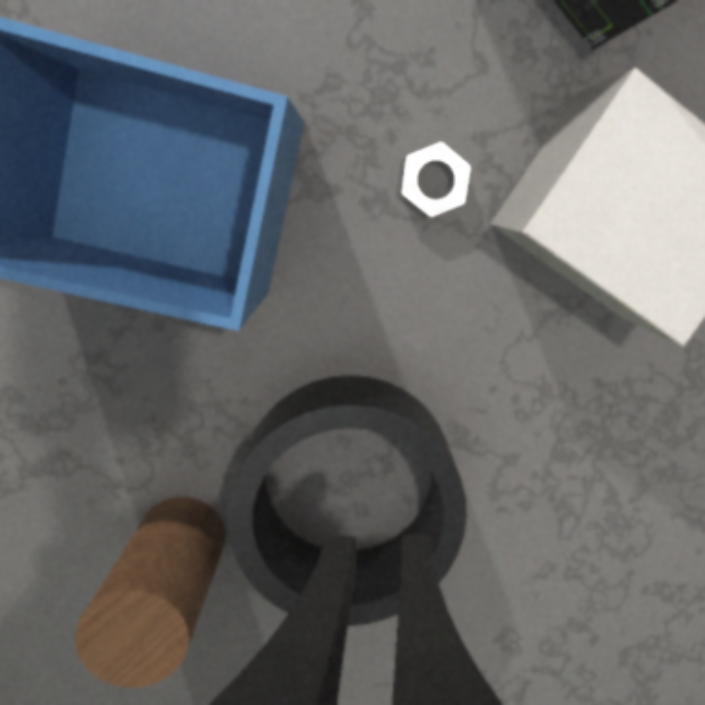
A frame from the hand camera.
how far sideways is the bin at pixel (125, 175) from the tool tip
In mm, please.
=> Left by 109mm.
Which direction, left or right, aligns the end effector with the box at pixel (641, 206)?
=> Right.
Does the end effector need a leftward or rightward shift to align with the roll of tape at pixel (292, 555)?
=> Left.
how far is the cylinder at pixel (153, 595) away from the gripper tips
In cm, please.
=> 12.5cm.
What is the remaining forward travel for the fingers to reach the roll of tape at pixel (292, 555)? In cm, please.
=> 13.6cm.
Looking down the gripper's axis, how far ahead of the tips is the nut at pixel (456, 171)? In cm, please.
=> 15.7cm.
